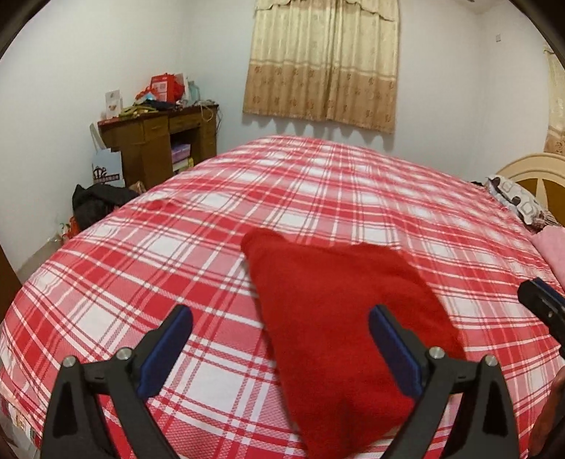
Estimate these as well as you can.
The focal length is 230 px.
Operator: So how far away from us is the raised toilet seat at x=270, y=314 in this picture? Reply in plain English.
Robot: I don't see the raised toilet seat anywhere in the frame.
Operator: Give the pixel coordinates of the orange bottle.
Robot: This image doesn't seem to have an orange bottle in it.
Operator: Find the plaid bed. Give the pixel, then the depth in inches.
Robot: x=176, y=258, 11 inches
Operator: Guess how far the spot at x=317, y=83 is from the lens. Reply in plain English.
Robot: The camera is separated from the spot at x=317, y=83 by 66 inches.
